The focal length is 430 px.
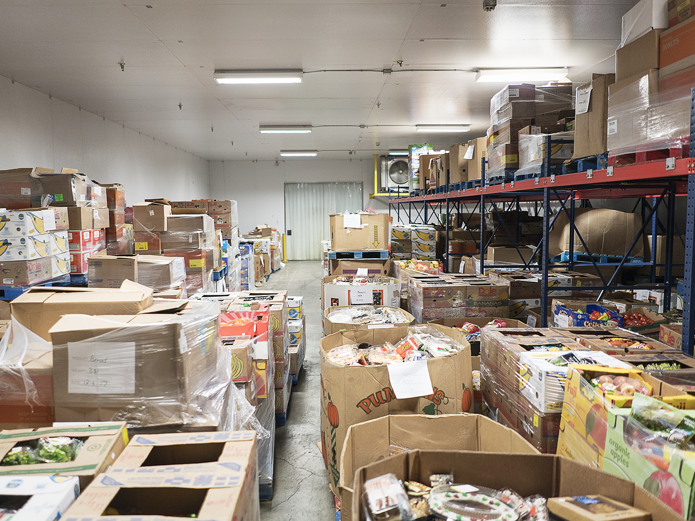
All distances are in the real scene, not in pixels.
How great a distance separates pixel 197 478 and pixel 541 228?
23.6ft

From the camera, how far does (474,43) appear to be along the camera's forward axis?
4.85 metres

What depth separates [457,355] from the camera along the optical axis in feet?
6.60

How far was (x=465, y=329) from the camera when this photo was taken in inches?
129

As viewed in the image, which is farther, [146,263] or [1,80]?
[1,80]

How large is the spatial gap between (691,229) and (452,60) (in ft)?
13.2

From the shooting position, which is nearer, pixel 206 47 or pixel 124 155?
pixel 206 47

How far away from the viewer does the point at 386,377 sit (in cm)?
194

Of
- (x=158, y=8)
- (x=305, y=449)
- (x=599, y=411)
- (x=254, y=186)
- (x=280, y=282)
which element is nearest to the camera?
(x=599, y=411)

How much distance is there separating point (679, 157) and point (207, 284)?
563 cm

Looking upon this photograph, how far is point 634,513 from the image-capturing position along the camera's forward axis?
40.5 inches

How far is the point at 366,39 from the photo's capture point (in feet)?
15.1

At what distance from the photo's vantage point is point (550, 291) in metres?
3.94

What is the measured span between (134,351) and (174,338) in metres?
0.14

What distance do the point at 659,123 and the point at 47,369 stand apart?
2925 mm

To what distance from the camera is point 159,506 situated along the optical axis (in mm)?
1144

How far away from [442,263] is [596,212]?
7.72 ft

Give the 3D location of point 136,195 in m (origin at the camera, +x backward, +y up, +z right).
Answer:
(-9.22, 1.39, -4.55)

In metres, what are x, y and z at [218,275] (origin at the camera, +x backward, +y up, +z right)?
(-7.07, -0.25, -2.12)

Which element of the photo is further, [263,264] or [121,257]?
[263,264]

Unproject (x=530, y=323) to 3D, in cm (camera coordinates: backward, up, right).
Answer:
(-352, -51, 148)

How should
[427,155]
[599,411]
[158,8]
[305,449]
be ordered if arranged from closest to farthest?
1. [599,411]
2. [305,449]
3. [158,8]
4. [427,155]

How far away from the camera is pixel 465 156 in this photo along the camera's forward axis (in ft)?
18.9
